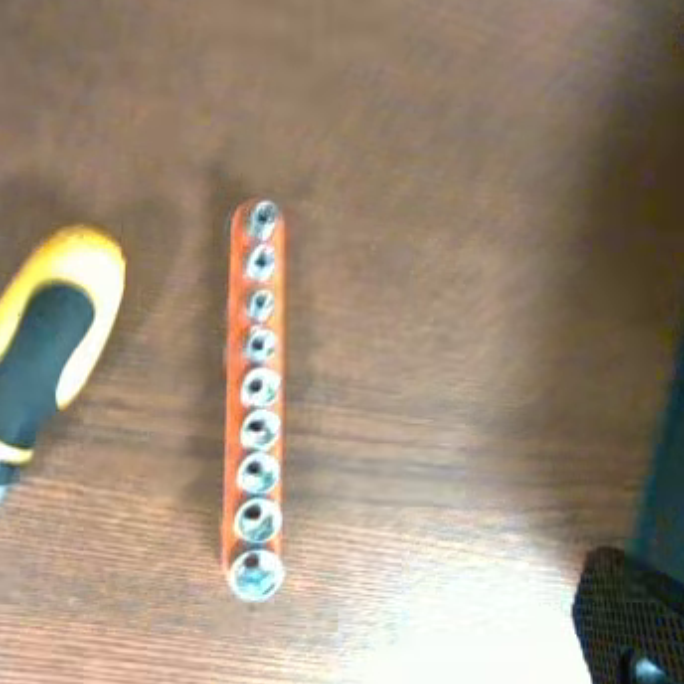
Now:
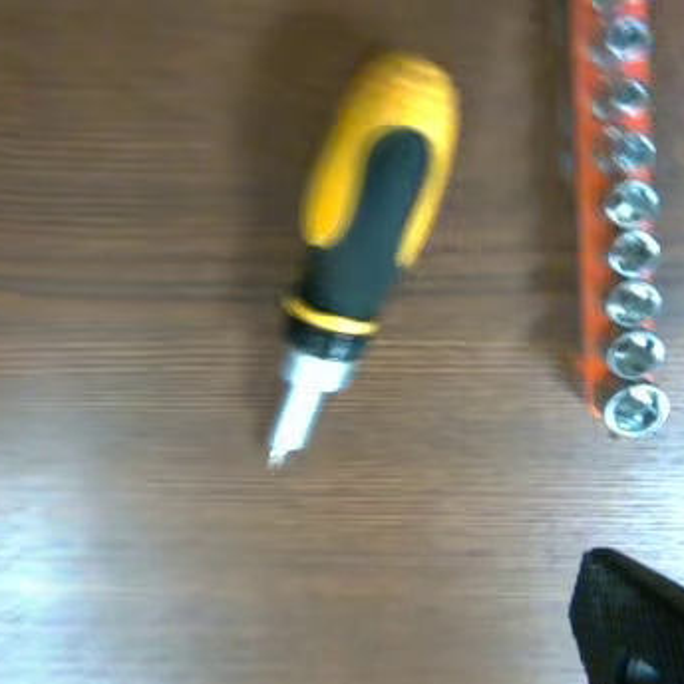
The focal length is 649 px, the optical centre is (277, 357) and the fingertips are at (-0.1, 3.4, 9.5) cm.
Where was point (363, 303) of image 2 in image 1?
[21, 431]
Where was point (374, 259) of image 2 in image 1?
[35, 393]
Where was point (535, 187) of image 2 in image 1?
[200, 365]
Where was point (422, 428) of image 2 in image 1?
[71, 578]
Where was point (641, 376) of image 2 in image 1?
[262, 542]
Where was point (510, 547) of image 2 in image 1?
out of view
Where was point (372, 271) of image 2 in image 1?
[32, 403]
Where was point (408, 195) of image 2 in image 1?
[72, 342]
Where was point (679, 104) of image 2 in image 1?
[314, 324]
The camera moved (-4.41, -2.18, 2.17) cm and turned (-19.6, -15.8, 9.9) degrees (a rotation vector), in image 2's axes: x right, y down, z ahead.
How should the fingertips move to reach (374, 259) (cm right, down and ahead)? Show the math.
In image 1: (35, 393)
Lens distortion: small
Without the rotation = (35, 393) rotated by (19.6, 15.8, -9.9) degrees = (211, 196)
Parallax in x = 211 − 374 = -163 px
Pixels from centre = 211 − 277 = -66 px
Depth = (focal length × move right − pixels from centre × move ahead) ÷ parallax = (649 × (-4.41) − (-66) × 2.17) ÷ (-163) = (-2862.09 − (-143.22)) ÷ (-163) = -2718.87 ÷ (-163) = 16.7 cm
Right of the camera = (x − centre x) × depth ÷ focal length = (374 − 277) × 16.7 ÷ 649 = 2.5 cm
Down from the camera = (y − centre y) × depth ÷ focal length = (259 − 357) × 16.7 ÷ 649 = -2.5 cm
From the fingertips = (right, down, depth) − fingertips = (2.5, -2.5, 16.7) − (-0.1, 3.4, 9.5) = (2.6, -5.9, 7.2) cm
Between the fingers? no
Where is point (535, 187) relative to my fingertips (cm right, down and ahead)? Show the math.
In image 1: (200, 365)
Lens distortion: small
Without the rotation = (200, 365) rotated by (19.6, 15.8, -9.9) degrees = (364, 132)
Parallax in x = 364 − 535 = -171 px
Pixels from centre = 364 − 277 = 87 px
Depth = (focal length × move right − pixels from centre × move ahead) ÷ parallax = (649 × (-4.41) − 87 × 2.17) ÷ (-171) = (-2862.09 − 188.79) ÷ (-171) = -3050.88 ÷ (-171) = 17.8 cm
Right of the camera = (x − centre x) × depth ÷ focal length = (535 − 277) × 17.8 ÷ 649 = 7.1 cm
Down from the camera = (y − centre y) × depth ÷ focal length = (187 − 357) × 17.8 ÷ 649 = -4.7 cm
From the fingertips = (right, down, depth) − fingertips = (7.1, -4.7, 17.8) − (-0.1, 3.4, 9.5) = (7.2, -8.1, 8.3) cm
Between the fingers? no
